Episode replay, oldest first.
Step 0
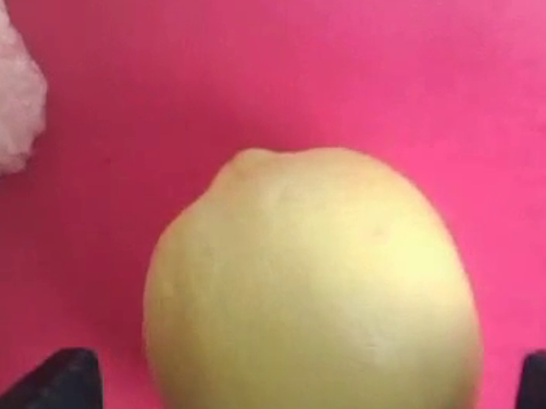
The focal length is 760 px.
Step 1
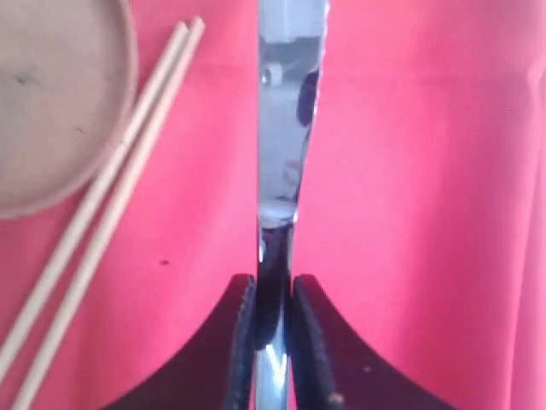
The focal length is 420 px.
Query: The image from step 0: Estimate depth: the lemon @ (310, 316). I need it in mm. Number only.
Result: 108
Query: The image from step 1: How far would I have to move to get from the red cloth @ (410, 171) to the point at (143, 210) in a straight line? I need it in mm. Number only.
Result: 132
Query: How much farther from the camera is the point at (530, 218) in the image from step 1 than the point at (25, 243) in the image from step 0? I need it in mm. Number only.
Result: 33
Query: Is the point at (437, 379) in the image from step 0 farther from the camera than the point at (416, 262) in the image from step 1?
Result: No
